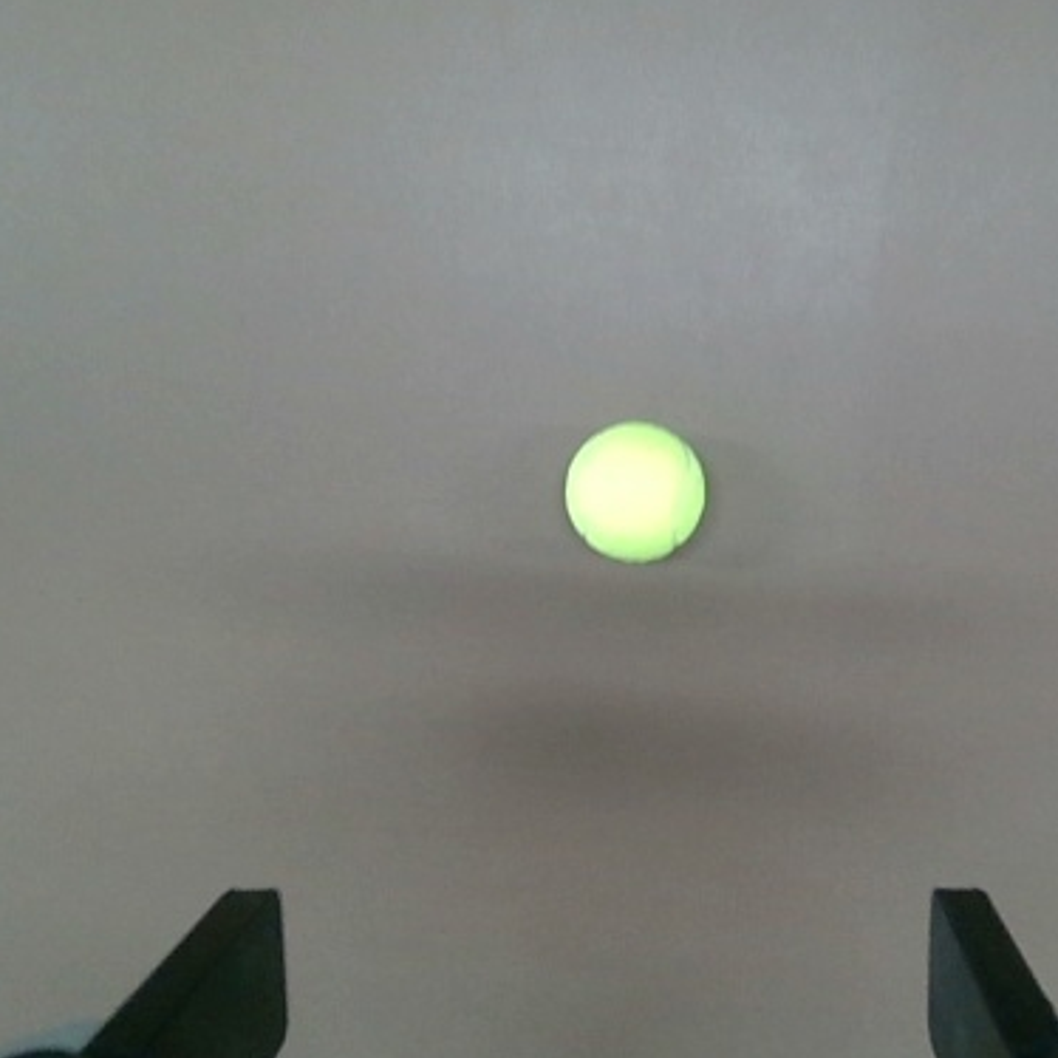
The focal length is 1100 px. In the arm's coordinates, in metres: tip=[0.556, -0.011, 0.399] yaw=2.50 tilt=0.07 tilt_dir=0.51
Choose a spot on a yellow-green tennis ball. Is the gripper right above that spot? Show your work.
Yellow-green tennis ball: at (635, 487)
Going straight down, the gripper lands at: (678, 512)
Gap right in the picture ≈ -0.020 m
Gap up in the picture ≈ 0.013 m
Picture right, in the arm's axes = (cos(yaw), sin(yaw)) = (cos(2.50), sin(2.50)) = (-0.801, 0.598)
Picture up, in the arm's axes = (-sin(yaw), cos(yaw)) = (-0.598, -0.801)
Move = gap right × picture right + gap up × picture up = -0.020 × (-0.801, 0.598) + 0.013 × (-0.598, -0.801) = (0.008, -0.022) m
New position = tip + move = (0.556, -0.011) + (0.008, -0.022) = (0.564, -0.033) m
Length of the move = √(0.008² + (-0.022)²) = 0.023 m
Lined up (within 0.02 m)? 0.023 ≥ 0.02, so no
